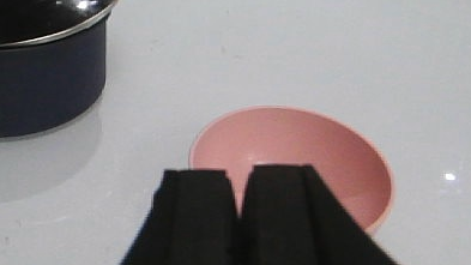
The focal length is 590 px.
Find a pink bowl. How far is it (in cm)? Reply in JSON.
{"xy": [257, 136], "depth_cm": 44.5}
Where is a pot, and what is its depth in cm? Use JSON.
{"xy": [11, 29], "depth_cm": 45.0}
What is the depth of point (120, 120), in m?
0.510
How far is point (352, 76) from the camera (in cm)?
61.6
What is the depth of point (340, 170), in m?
0.440
